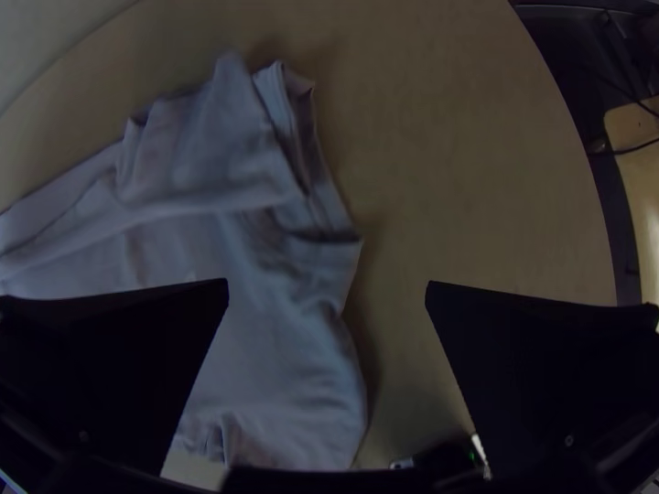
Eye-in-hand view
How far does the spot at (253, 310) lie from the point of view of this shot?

Somewhere near 28.0 cm.

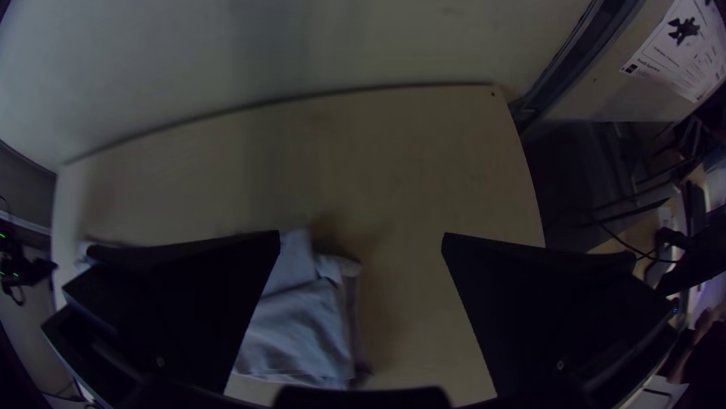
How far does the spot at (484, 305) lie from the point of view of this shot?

Somewhere near 7.2 cm.

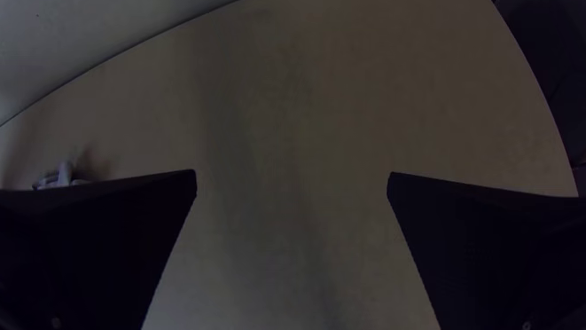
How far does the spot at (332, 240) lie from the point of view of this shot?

Somewhere near 31.1 cm.

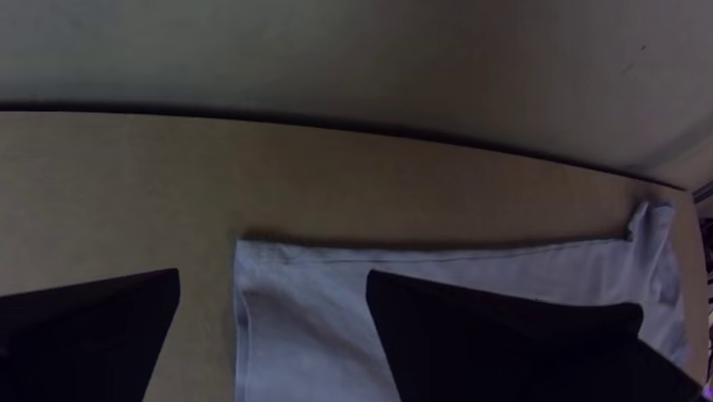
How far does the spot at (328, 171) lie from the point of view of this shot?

Somewhere near 22.6 cm.

